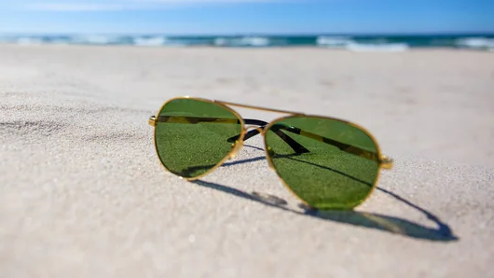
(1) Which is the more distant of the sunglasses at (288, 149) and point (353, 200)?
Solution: sunglasses at (288, 149)
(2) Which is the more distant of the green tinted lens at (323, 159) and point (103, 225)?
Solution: green tinted lens at (323, 159)
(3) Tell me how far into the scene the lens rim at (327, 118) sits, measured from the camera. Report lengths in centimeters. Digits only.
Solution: 26.9
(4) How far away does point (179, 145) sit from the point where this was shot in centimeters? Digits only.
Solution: 30.4
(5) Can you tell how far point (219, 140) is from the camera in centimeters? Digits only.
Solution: 30.3
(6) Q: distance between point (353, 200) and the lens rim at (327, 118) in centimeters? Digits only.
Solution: 4.5
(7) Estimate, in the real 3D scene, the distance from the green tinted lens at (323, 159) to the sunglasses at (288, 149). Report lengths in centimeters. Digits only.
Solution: 2.2
